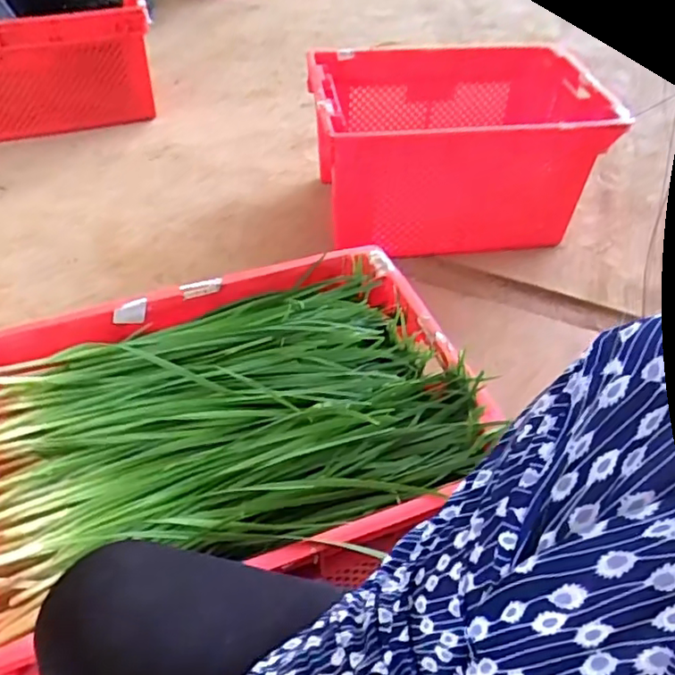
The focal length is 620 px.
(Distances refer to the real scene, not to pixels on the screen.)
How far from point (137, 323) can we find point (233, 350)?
0.567ft

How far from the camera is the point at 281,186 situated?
160.5 cm

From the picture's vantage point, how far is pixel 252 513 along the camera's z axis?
24.15 inches

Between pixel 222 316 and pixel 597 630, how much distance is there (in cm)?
68.2

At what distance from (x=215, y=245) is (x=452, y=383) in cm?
92.7

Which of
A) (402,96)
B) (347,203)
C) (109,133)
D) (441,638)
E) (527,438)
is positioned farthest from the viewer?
(109,133)

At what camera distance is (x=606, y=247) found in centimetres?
139.6

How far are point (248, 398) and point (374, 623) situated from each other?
36.9 cm

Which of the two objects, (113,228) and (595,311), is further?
(113,228)

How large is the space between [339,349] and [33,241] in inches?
41.29

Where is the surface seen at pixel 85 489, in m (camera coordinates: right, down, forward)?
(-0.273, 0.165, 0.667)

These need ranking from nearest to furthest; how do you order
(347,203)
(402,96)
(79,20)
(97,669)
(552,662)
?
1. (552,662)
2. (97,669)
3. (347,203)
4. (402,96)
5. (79,20)

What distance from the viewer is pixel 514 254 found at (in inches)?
53.73

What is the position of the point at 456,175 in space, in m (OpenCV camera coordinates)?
(0.235, -0.319, 1.214)

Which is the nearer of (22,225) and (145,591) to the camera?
(145,591)

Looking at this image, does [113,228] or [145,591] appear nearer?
[145,591]

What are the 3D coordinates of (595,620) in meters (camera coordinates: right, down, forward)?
(0.094, 0.103, 0.224)

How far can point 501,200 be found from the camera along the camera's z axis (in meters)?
1.27

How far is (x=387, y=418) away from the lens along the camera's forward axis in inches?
26.18

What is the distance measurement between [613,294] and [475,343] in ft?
1.16

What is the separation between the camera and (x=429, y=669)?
0.34 m

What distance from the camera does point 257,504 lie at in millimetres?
618

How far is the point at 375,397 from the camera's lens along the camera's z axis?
2.248 feet
